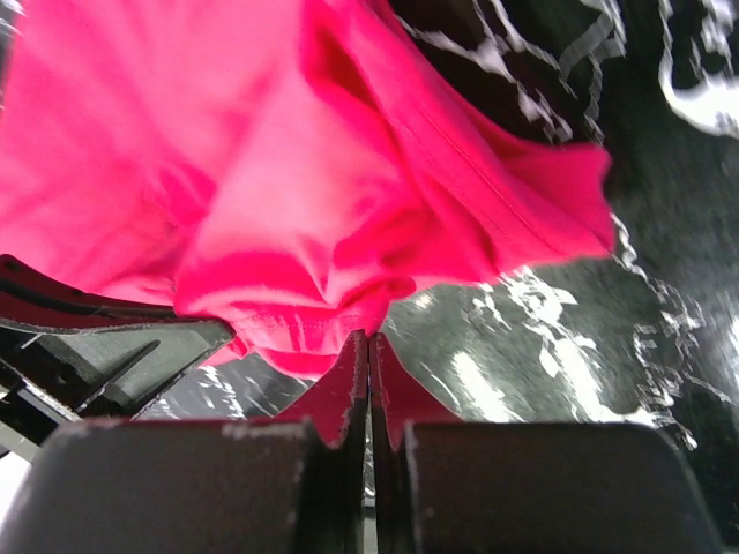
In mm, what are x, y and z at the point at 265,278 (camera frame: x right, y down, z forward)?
(-50, -1, 207)

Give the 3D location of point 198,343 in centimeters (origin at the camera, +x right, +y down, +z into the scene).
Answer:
(-9.3, 3.3, 23.9)

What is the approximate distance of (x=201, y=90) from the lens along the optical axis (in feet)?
0.651

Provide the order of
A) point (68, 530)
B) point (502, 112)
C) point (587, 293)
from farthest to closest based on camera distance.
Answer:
point (587, 293) > point (502, 112) > point (68, 530)

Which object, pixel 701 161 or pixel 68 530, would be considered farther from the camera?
pixel 701 161

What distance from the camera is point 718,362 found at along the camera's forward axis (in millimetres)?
177

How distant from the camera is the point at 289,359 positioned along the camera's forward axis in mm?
236

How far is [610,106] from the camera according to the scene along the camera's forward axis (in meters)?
0.141

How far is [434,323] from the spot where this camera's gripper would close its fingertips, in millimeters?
93

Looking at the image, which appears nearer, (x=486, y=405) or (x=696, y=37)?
(x=696, y=37)

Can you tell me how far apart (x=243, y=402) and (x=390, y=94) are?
0.346m

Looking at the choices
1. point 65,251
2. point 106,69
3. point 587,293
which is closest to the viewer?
point 587,293

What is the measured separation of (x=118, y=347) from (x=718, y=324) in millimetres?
266

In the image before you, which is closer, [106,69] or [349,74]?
[349,74]

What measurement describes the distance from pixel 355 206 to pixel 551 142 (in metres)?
0.072

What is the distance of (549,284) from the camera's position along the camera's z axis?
0.191 metres

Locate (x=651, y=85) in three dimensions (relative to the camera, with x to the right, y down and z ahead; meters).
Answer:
(0.083, -0.059, 0.133)

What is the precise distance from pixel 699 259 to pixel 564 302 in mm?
52

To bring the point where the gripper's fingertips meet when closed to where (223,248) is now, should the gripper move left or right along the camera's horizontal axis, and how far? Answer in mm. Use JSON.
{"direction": "left", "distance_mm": 71}

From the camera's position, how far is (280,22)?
164 millimetres

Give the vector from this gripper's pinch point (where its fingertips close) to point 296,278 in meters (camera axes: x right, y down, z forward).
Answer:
(-0.032, -0.021, 0.050)

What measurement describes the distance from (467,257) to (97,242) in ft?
0.957

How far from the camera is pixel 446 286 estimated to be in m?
0.217

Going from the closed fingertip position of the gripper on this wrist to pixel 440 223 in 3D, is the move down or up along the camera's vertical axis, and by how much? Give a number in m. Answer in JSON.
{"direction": "up", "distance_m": 0.040}

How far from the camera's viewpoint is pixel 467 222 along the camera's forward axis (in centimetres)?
14.7

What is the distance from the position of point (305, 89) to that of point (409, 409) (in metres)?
0.101

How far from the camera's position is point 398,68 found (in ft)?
0.403
